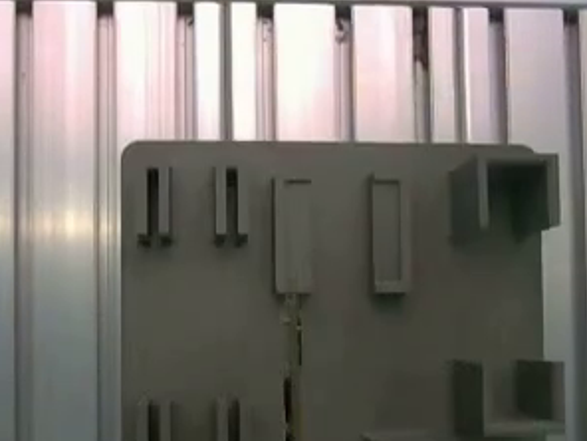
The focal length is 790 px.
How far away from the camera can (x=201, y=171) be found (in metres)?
0.383

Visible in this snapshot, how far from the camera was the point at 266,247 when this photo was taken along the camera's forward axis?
15.04 inches

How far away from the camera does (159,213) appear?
0.359m

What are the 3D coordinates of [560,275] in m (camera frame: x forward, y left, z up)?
(0.407, -0.135, -0.029)

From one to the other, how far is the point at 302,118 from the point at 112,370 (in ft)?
0.513

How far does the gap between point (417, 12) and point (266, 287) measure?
0.537 ft

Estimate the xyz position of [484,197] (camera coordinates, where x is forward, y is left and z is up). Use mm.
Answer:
(361, -85, 9)

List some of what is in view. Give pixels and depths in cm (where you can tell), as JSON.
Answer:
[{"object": "tray", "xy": [211, 312], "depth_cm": 37.3}, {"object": "ram", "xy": [292, 432]}]

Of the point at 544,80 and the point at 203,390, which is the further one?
the point at 544,80

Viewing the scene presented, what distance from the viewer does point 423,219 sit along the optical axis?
394 mm

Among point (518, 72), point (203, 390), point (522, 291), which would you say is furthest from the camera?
point (518, 72)

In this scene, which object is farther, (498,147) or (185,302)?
(498,147)

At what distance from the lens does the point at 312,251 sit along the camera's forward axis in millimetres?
383

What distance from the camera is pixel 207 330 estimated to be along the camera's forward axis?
372mm

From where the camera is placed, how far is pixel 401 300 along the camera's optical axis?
38.6cm

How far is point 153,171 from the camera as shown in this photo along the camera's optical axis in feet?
1.213

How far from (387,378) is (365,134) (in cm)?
12.2

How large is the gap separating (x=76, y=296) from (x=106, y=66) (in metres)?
0.116
